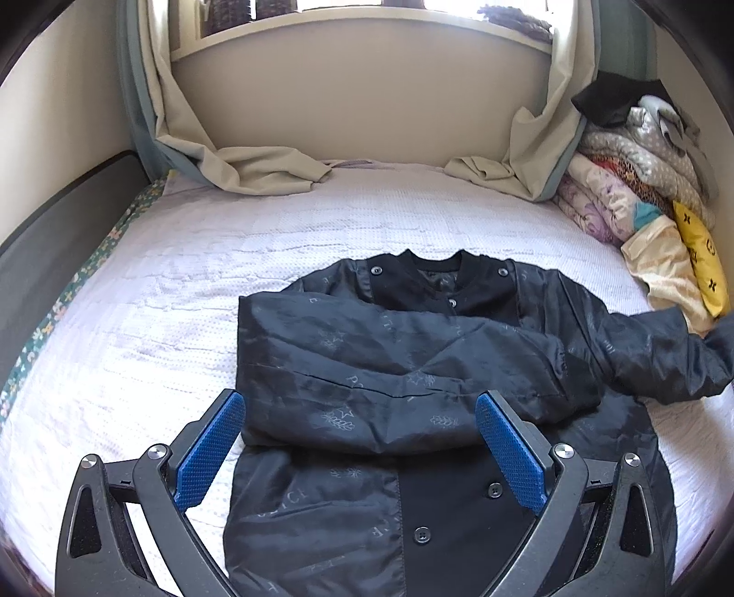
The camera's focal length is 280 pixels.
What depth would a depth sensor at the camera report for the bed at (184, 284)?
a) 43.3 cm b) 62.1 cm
a
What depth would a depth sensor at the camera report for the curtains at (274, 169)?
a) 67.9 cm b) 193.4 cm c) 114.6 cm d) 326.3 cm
a
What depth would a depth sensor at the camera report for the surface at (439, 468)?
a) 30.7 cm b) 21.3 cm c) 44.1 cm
b
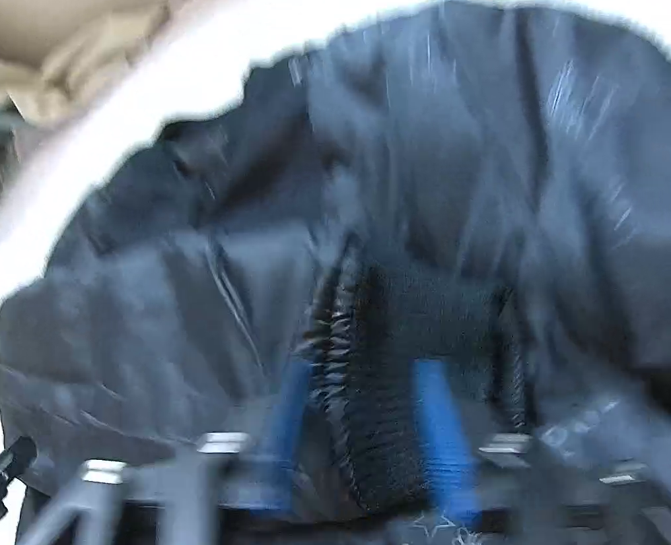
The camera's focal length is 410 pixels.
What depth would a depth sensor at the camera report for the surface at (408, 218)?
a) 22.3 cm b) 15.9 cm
b
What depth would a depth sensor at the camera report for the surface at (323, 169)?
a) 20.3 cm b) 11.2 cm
a
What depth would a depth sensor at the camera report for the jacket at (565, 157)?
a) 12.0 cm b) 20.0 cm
a
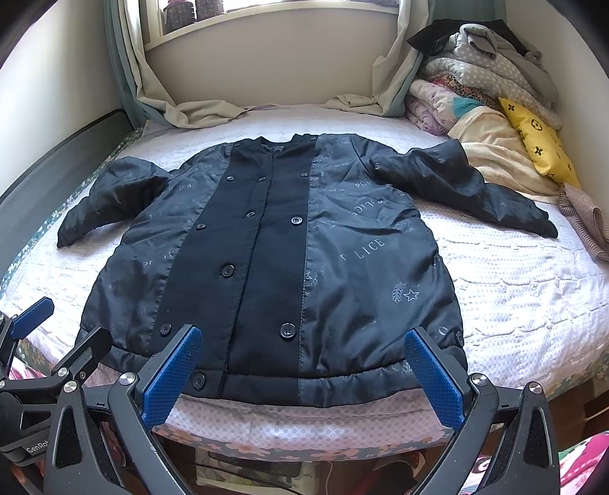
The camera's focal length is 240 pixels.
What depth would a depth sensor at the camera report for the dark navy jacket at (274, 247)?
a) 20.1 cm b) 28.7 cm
b
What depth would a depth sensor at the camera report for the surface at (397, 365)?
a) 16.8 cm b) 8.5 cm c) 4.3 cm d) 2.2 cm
a
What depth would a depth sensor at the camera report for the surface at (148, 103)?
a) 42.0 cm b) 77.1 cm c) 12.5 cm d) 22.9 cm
b
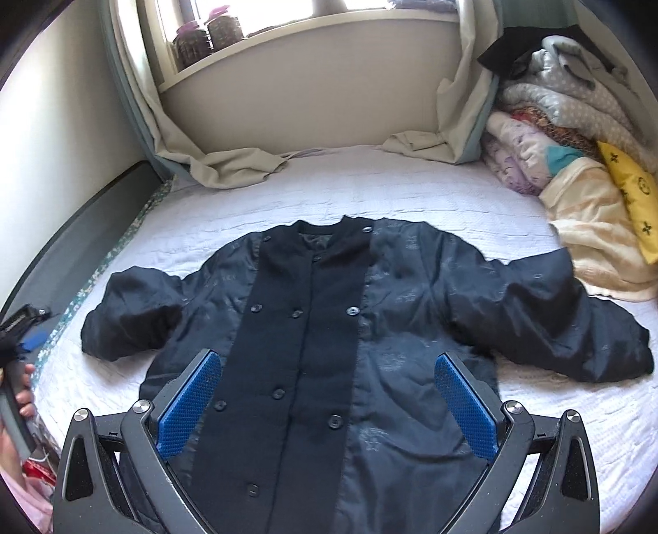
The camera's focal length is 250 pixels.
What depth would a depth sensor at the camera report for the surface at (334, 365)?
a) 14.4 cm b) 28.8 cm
b
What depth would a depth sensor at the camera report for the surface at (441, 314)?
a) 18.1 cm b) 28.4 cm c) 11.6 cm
b
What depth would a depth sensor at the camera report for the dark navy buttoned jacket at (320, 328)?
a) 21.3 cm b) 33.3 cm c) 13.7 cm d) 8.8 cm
b
